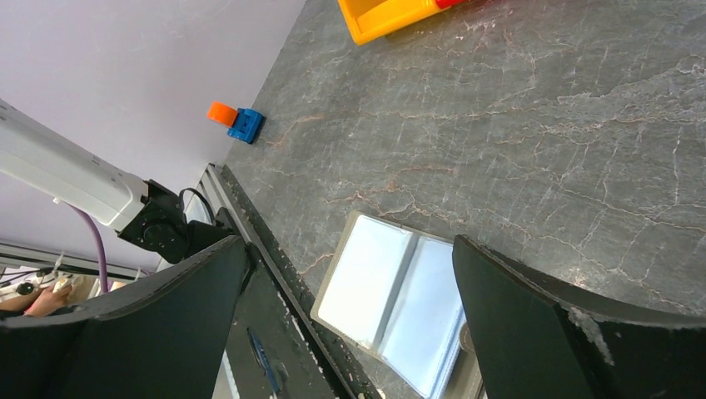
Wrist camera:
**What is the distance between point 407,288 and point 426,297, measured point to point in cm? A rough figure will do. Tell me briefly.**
The Euclidean distance from point 407,288 to point 426,297 measures 2 cm.

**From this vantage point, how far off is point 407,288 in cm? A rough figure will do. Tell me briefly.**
Seen from the camera, point 407,288 lies at a depth of 27 cm.

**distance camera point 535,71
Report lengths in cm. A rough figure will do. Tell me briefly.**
From the lens, point 535,71 is about 26 cm away.

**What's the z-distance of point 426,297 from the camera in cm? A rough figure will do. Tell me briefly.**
From the viewpoint of this photo, point 426,297 is 25 cm away.

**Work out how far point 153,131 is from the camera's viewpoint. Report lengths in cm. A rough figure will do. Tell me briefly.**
Point 153,131 sits 71 cm from the camera.

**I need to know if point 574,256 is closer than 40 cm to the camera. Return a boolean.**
True

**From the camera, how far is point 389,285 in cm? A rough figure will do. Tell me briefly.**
The estimated depth of point 389,285 from the camera is 28 cm.

